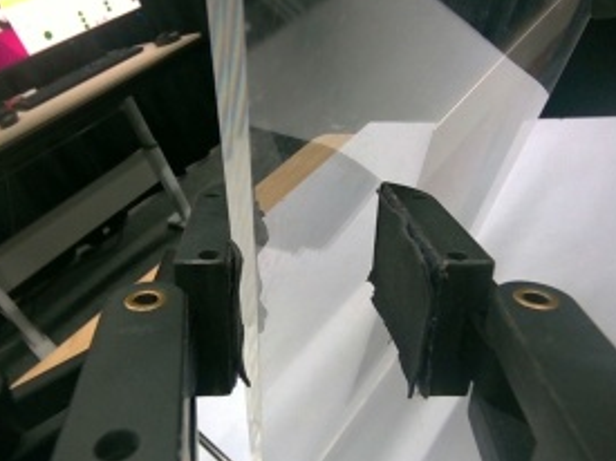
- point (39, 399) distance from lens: 2.7 inches
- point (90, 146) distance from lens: 73.2 inches
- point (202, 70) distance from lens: 101.4 inches
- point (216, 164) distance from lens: 103.6 inches
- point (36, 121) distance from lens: 45.2 inches
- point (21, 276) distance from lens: 63.0 inches
